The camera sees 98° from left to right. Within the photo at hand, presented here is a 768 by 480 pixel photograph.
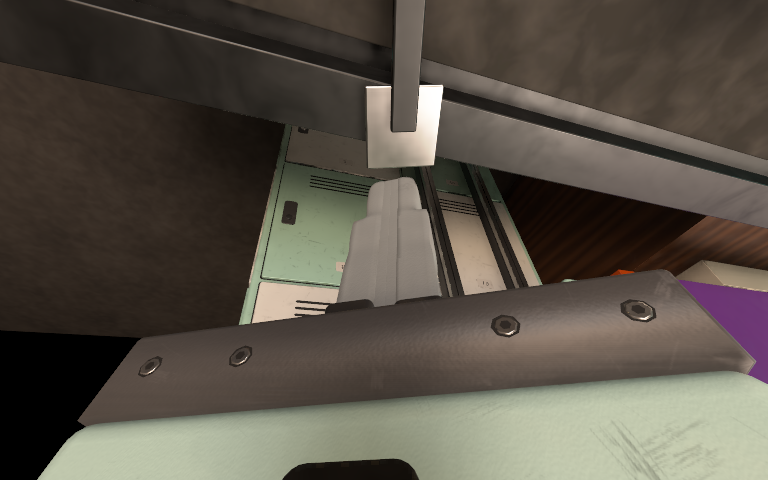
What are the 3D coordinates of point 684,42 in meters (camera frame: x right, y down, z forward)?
(0.272, -0.179, 0.305)

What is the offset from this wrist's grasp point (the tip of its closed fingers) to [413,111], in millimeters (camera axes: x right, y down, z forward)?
(21, -96, 149)

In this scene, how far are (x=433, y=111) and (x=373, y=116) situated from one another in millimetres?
55

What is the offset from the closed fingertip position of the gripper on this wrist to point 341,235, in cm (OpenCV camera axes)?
(-8.3, 1.0, 45.9)

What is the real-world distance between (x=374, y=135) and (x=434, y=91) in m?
0.066

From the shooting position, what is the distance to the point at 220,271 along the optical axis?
5.752 feet

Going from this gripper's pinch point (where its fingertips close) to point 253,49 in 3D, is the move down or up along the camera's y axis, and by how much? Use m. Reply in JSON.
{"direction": "up", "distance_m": 0.131}

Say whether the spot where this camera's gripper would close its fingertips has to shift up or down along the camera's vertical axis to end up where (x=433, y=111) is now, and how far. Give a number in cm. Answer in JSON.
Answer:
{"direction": "up", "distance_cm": 9.9}

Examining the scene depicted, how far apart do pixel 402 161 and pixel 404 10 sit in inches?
5.02

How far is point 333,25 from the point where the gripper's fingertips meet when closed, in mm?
205

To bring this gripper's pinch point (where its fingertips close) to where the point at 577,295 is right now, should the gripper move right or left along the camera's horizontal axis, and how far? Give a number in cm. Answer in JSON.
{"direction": "right", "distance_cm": 2.9}

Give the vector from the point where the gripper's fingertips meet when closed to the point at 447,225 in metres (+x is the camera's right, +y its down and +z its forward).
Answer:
(0.130, -0.012, 0.565)

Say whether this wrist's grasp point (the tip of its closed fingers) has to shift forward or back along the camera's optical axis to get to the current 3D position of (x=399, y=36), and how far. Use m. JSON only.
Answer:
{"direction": "forward", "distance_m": 0.109}

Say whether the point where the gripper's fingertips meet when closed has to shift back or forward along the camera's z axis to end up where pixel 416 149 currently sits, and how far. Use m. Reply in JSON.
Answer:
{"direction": "forward", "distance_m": 0.180}

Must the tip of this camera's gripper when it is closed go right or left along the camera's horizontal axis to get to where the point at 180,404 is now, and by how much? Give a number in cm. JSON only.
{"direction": "left", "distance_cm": 4.2}

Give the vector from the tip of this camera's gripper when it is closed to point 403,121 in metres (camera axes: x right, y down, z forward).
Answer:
(0.012, -0.089, 0.154)

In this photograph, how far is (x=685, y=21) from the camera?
0.959 ft

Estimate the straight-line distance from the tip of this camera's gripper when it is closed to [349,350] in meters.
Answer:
0.099

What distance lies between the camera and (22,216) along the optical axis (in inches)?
54.73

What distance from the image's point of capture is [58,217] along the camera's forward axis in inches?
55.43
